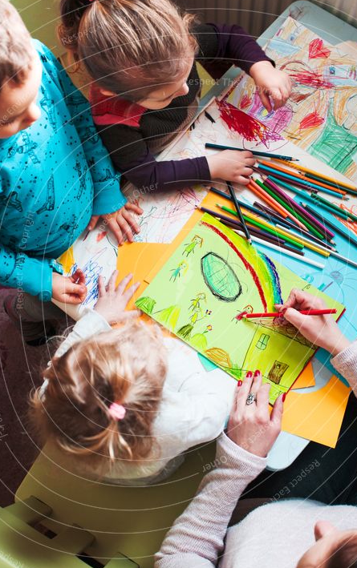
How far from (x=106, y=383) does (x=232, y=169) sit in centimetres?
40

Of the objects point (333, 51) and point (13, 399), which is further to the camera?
point (13, 399)

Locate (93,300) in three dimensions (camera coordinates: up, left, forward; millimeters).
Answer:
(-25, 129, 819)

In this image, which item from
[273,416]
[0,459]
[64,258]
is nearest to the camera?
[273,416]

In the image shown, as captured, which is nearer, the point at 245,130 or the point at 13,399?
the point at 245,130

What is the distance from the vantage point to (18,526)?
728 mm

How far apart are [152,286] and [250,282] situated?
0.15m

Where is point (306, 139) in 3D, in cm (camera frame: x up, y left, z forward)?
(24, -21, 89)

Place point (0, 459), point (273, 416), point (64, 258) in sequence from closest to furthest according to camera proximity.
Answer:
point (273, 416), point (64, 258), point (0, 459)

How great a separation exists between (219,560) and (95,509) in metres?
0.20

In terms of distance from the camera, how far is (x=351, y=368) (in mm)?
744

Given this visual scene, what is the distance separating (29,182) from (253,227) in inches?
13.8

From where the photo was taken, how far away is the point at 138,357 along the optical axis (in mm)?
726

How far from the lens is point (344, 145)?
2.90 ft

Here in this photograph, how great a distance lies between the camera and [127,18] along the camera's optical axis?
2.44 feet

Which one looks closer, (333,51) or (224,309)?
(224,309)

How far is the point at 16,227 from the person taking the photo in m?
0.87

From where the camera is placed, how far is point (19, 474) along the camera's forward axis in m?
1.17

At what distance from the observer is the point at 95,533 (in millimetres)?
808

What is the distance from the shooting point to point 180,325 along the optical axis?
2.54 feet

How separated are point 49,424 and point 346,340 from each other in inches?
17.5

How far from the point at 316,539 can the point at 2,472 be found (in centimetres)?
73

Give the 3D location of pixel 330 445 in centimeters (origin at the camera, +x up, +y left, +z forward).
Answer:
(-22, -21, 72)
